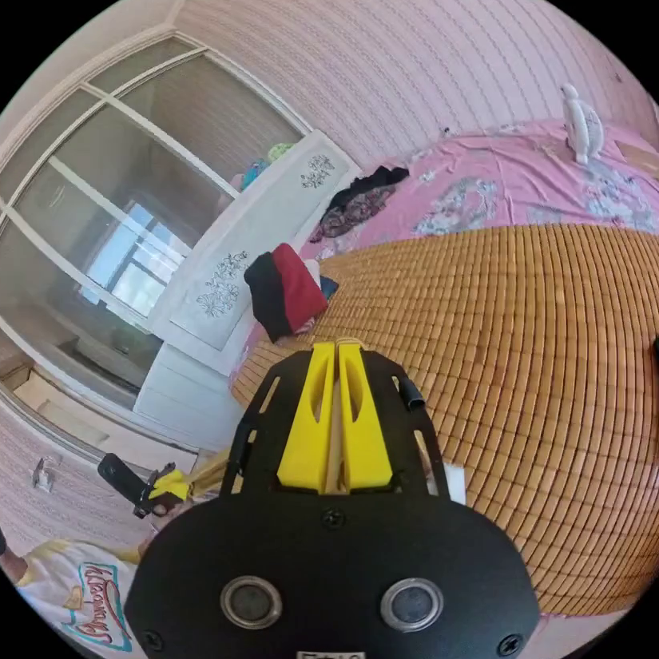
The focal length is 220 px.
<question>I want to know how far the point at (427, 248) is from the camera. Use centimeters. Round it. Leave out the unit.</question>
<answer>66</answer>
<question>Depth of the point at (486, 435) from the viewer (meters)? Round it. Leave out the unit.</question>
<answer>0.31</answer>
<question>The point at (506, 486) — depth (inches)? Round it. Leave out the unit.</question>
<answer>9</answer>
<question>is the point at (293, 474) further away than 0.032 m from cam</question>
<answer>yes</answer>
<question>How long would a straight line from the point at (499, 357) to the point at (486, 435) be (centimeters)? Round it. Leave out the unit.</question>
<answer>16</answer>
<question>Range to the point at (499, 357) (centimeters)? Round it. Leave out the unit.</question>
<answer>36</answer>
